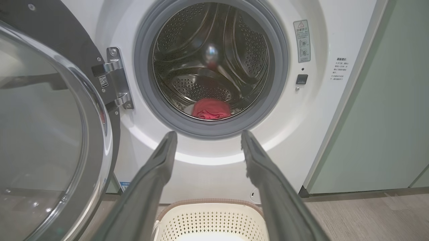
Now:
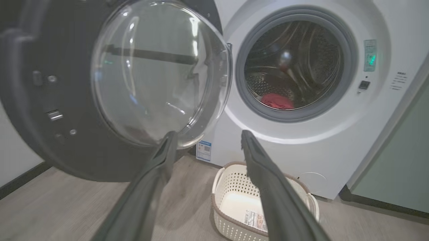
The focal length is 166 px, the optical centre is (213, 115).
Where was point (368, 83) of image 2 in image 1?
[305, 76]
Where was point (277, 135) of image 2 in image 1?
[217, 154]
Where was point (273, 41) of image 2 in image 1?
[192, 35]
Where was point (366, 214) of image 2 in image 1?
[325, 206]
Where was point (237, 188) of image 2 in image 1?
[185, 230]
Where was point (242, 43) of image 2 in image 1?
[134, 43]
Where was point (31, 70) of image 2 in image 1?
out of view
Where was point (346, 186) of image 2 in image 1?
[302, 186]
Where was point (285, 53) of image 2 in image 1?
[210, 48]
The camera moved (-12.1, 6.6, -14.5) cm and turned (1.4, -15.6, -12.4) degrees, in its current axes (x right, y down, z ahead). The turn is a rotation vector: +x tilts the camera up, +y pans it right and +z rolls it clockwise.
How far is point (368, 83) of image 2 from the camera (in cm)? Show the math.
Same point in image 1: (305, 76)
Lens distortion: too large to triangulate
Estimated depth ≈ 43.6 cm
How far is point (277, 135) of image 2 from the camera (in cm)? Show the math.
Same point in image 1: (217, 154)
Lens distortion: small
Corrected for the turn = (217, 154) rotated by (-1.4, 15.6, 12.4) degrees = (254, 165)
Disparity in y = 165 - 135 = 30 px
Pixels from centre = 165 - 115 = 50 px
Depth = (focal length * move down - pixels from centre * move ahead) / disparity = (166 * 6.6 - 50 * (-14.5)) / 30 = (1095.6 - (-725)) / 30 = 1820.6 / 30 = 60.7 cm
